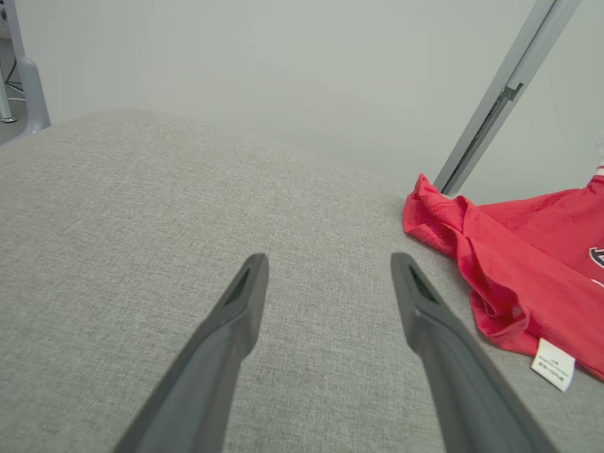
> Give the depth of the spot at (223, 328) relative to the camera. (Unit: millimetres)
75 millimetres.
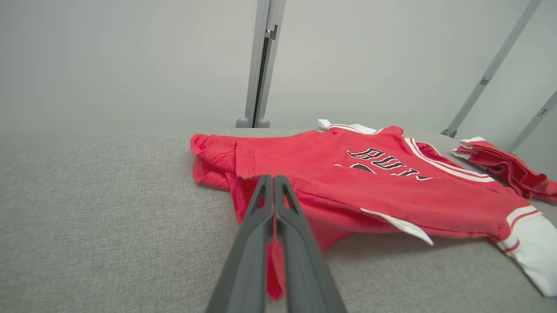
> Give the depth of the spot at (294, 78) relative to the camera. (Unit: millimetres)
652 millimetres.
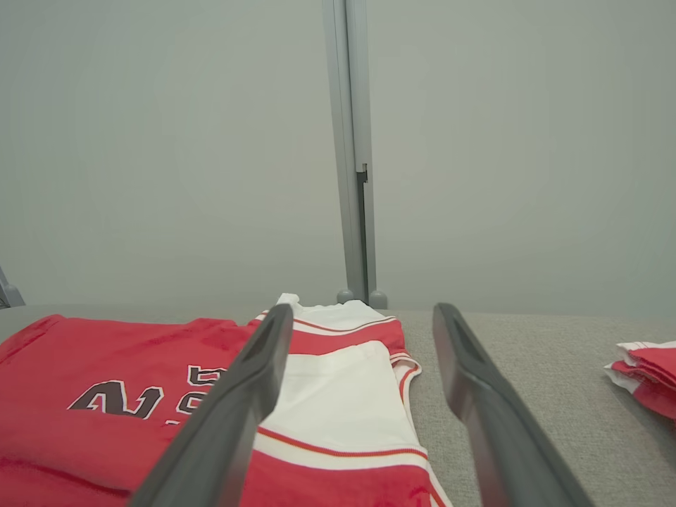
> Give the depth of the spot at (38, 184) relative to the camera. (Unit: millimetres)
838 millimetres.
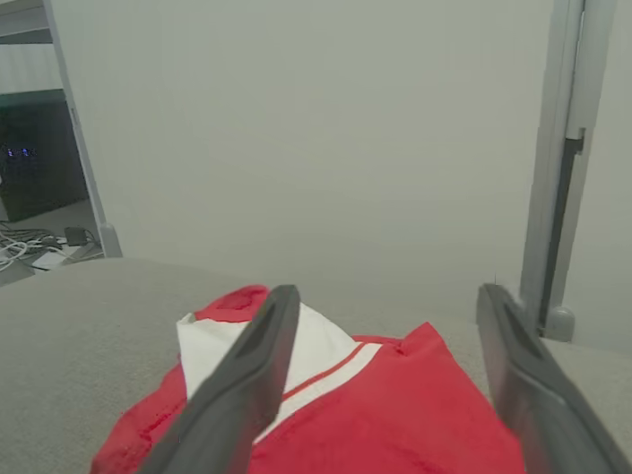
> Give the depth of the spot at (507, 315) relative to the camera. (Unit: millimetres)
87 millimetres.
